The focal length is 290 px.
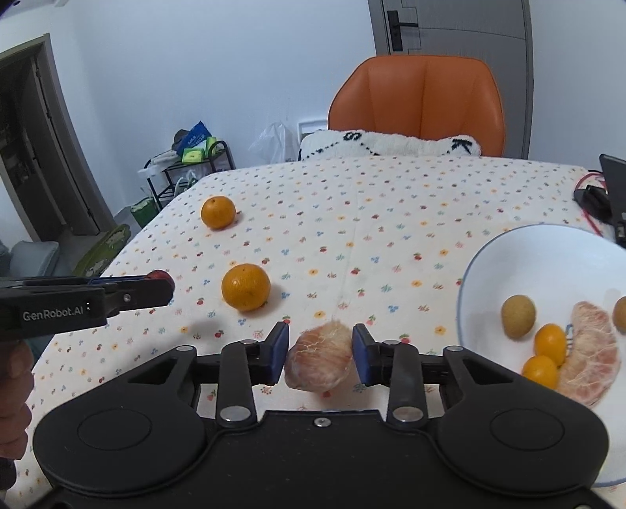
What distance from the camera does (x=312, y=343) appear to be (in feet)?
0.417

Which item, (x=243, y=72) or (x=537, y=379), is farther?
(x=243, y=72)

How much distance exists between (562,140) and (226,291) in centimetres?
150.9

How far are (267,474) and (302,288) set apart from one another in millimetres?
205

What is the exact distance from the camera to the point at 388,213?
0.311m

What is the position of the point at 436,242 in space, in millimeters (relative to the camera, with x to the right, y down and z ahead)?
(114, -12, 256)

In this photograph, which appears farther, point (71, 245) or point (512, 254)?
point (71, 245)

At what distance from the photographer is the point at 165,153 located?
67.91 inches

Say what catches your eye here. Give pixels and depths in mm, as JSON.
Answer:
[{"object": "peeled pomelo segment", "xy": [319, 362], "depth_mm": 122}, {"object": "red fruit", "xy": [159, 274], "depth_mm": 179}, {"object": "white bowl", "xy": [523, 251], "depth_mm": 185}]

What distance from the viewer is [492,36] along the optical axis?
0.993m

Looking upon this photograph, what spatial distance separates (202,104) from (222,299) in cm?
183.6

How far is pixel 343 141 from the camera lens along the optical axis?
27.39 inches

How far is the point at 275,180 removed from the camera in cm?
43.7

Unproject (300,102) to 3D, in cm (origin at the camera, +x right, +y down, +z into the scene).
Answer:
(-7.6, -87.0, 153.5)

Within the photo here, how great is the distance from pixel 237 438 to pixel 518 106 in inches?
72.46

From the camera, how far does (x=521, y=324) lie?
0.482 feet

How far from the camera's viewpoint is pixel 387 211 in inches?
12.32

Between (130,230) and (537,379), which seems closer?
(537,379)
